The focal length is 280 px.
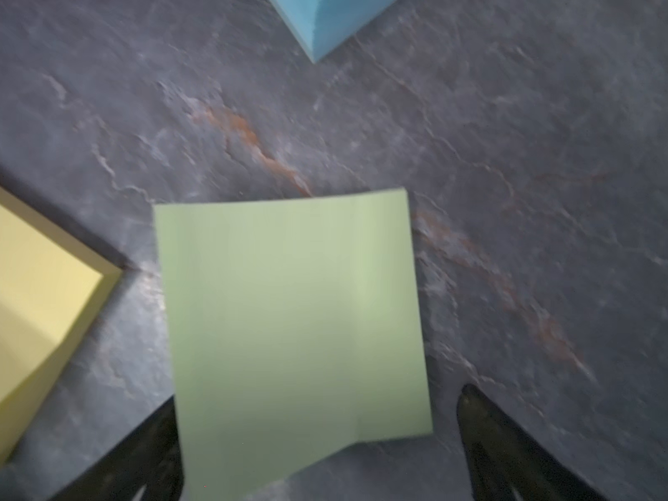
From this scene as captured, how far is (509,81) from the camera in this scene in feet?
0.352

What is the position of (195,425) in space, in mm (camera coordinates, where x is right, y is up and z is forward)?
(-37, -43, 74)

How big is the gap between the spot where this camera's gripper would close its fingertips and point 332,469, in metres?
0.026

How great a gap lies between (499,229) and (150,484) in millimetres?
135

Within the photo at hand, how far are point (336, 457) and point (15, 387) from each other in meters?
0.103

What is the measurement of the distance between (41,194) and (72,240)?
0.068ft

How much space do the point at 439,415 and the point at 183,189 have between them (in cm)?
12.1

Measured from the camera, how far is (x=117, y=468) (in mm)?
61

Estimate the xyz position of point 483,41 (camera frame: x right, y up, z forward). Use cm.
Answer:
(5.6, 7.4, 10.6)

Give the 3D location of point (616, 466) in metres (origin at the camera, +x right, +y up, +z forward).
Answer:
(0.105, -0.075, 0.110)

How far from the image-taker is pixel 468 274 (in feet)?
0.348

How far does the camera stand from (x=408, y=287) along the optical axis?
0.339ft

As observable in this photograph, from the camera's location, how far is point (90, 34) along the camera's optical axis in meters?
0.097

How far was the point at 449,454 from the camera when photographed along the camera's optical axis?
0.346 ft

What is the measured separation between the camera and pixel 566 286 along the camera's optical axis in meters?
0.109

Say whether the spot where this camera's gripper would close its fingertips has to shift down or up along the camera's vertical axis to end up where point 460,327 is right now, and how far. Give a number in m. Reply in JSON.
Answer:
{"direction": "up", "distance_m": 0.022}

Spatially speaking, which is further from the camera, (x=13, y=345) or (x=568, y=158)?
(x=568, y=158)

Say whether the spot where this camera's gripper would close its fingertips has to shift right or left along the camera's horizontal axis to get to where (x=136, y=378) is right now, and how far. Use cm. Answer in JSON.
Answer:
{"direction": "left", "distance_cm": 6.8}

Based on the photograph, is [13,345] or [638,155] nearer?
[13,345]

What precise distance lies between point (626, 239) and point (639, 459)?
0.077 meters

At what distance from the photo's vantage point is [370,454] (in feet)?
0.340

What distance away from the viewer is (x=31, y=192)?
96 mm

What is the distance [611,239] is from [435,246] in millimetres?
68

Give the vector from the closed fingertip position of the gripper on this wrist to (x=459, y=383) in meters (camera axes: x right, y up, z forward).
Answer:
(0.048, 0.003, 0.009)
